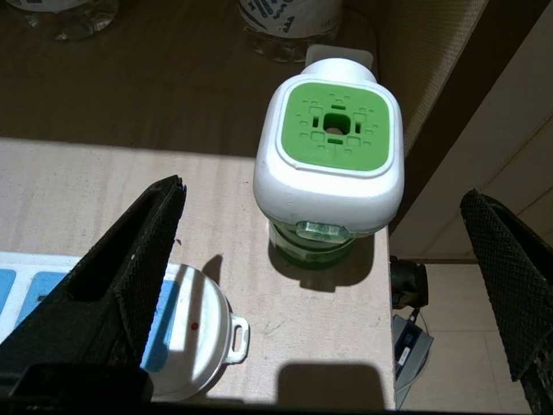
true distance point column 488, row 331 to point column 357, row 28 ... 35.7 in
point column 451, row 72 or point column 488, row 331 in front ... point column 451, row 72
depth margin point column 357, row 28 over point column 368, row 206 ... 5.9 in
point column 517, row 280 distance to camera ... 3.4 in
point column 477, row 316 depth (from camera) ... 36.5 in
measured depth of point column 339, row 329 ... 7.1 in
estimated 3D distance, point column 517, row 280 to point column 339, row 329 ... 4.2 in
